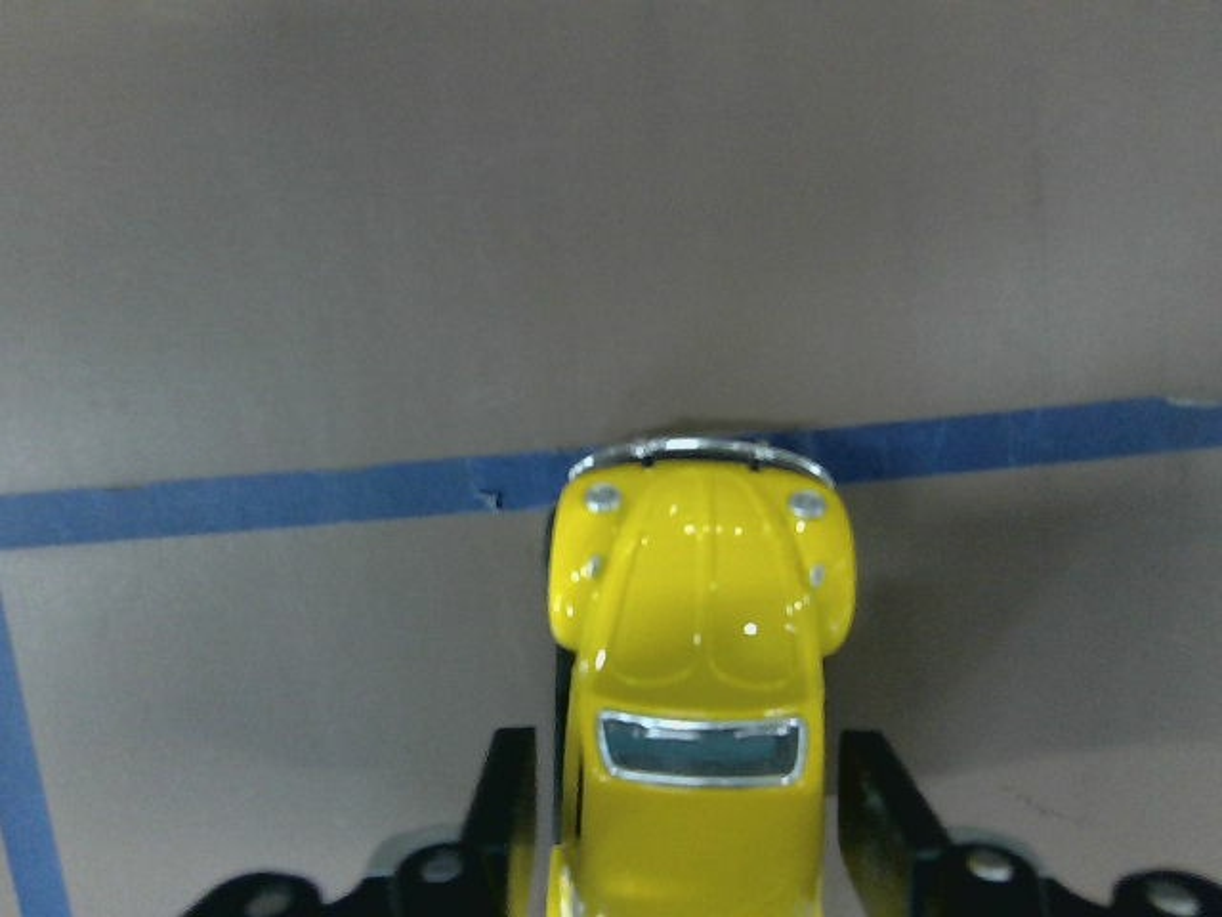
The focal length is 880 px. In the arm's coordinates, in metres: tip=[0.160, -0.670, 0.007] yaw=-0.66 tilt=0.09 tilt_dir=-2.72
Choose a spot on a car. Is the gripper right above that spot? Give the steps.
Car: pixel (701, 612)
Spot straight below the gripper: (684, 778)
Error right in the picture ≈ 0.002 m
Error up in the picture ≈ 0.037 m
Picture right, in the arm's axes = (cos(yaw), sin(yaw)) = (cos(-0.66), sin(-0.66)) = (0.790, -0.613)
Picture up, in the arm's axes = (-sin(yaw), cos(yaw)) = (0.613, 0.790)
Move = error right × picture right + error up × picture up = 0.002 × (0.790, -0.613) + 0.037 × (0.613, 0.790) = (0.024, 0.028) m
Goal = tip + move = (0.160, -0.670) + (0.024, 0.028) = (0.184, -0.642) m
Length of the move = √(0.024² + 0.028²) = 0.037 m
Lined up (within 0.02 m)? 0.037 ≥ 0.02, so no
